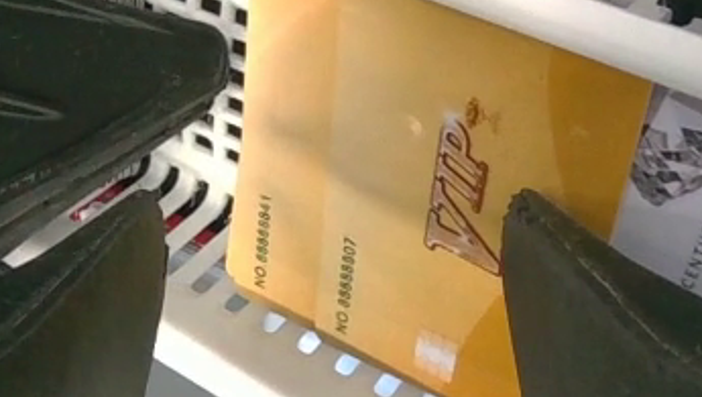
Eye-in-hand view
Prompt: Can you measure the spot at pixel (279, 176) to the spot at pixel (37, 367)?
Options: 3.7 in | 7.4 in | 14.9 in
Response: 3.7 in

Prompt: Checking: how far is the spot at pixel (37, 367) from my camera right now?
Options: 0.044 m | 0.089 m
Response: 0.089 m

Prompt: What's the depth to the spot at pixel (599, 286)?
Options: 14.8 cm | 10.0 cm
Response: 10.0 cm

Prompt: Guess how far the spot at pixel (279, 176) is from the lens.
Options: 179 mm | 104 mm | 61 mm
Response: 179 mm

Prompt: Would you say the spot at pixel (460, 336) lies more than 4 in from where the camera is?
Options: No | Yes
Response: Yes

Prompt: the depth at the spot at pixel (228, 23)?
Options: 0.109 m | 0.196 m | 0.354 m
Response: 0.196 m

